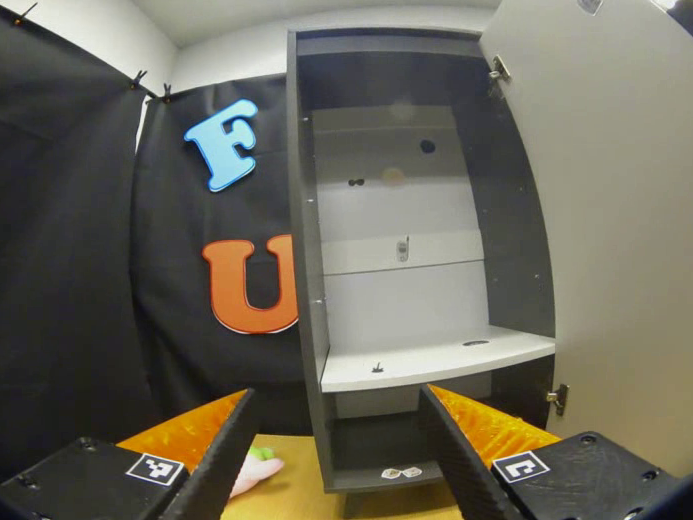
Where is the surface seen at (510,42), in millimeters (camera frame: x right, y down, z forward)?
(262, -386, 342)

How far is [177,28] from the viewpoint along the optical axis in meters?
1.23

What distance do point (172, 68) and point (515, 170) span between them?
6.328 feet

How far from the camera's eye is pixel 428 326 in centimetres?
63.7

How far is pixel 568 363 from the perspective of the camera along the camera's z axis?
0.34 m

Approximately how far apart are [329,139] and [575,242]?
0.53 m

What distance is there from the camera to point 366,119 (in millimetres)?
645

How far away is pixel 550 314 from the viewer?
0.40m

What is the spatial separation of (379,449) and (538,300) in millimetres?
381

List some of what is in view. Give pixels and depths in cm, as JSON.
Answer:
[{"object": "dark cabinet", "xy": [307, 288], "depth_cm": 36.4}]

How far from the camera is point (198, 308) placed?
799mm

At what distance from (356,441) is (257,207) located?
692 mm

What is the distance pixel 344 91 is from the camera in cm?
56.5

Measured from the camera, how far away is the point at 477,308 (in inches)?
25.24

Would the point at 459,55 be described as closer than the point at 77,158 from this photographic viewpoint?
Yes

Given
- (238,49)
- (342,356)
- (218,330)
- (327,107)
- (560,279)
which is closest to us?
(560,279)

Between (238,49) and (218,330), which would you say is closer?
(218,330)

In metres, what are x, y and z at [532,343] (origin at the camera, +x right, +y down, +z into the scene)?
(0.270, 0.140, 0.395)
